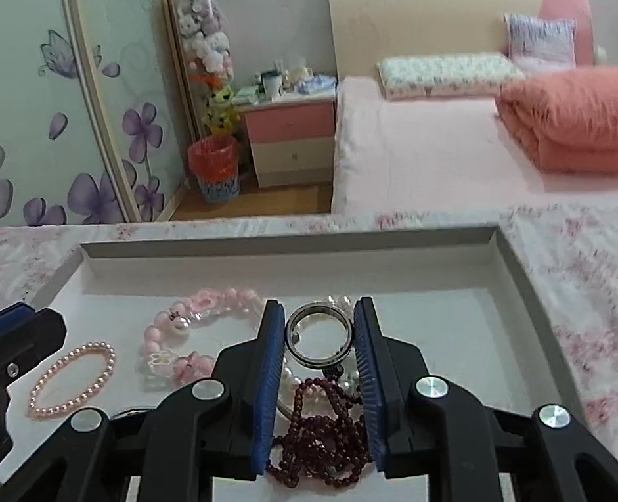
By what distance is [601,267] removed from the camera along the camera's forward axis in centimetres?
24.1

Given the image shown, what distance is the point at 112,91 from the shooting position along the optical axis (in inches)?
56.97

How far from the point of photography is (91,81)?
1292 mm

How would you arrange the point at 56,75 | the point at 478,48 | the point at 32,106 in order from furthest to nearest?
the point at 478,48, the point at 56,75, the point at 32,106

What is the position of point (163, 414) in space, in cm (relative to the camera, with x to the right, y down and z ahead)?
(-2.8, 3.3, 7.2)

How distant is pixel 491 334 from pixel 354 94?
167.5 cm

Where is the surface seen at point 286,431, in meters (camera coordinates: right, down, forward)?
(-0.012, 0.090, 0.188)

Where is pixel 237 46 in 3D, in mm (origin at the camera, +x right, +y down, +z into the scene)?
(-396, -1095, 1969)

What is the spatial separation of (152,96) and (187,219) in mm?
637

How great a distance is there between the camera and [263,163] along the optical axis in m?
1.99

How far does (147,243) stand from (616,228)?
0.38 m

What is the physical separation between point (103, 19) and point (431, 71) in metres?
1.44

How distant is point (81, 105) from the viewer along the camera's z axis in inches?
50.64

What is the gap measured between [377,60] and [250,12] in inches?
28.65

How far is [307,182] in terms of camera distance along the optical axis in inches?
79.51

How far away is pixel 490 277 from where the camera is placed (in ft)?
0.81

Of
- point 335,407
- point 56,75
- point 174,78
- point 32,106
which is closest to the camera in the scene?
point 335,407

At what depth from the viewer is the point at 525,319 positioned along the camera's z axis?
0.20 m

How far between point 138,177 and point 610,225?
1766mm

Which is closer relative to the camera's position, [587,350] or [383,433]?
[383,433]

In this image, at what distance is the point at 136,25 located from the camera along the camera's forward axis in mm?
1567

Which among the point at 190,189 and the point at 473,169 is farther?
the point at 190,189

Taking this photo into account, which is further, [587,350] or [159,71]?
[159,71]
